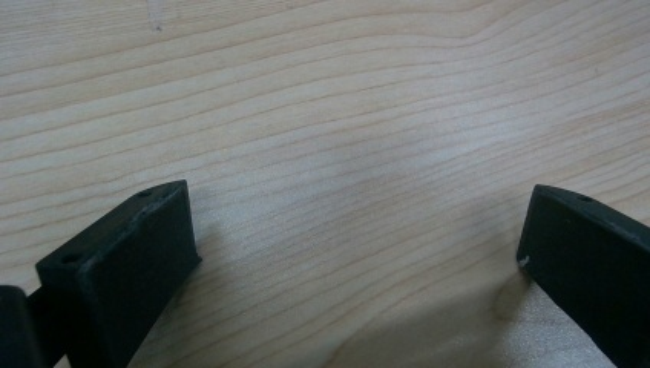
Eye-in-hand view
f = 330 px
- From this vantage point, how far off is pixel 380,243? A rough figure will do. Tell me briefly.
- Somewhere near 10 centimetres.
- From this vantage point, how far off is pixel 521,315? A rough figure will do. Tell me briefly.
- Somewhere near 9 centimetres.
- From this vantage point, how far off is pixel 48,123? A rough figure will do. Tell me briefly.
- Somewhere near 11 centimetres.
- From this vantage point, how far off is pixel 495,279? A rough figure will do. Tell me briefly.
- Somewhere near 9 centimetres.
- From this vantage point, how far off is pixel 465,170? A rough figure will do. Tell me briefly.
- Somewhere near 11 centimetres.
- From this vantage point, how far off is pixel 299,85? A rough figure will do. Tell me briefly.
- Somewhere near 12 centimetres.
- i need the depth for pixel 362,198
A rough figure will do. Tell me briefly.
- Around 10 centimetres.
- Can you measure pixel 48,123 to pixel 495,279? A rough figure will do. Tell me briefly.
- 15 centimetres or so.
